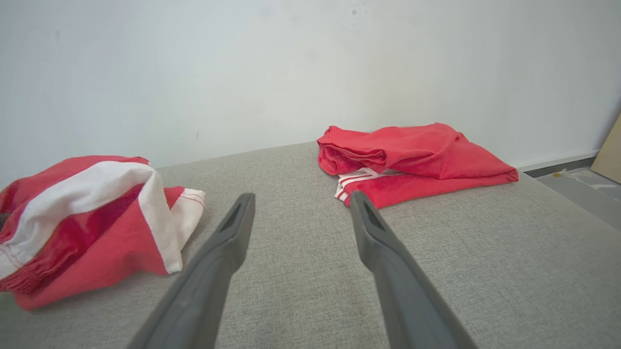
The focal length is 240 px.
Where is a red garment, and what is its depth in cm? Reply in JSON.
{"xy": [404, 164], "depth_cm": 23.9}
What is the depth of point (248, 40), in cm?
46.1
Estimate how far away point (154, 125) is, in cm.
51.2
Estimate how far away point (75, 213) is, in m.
0.17
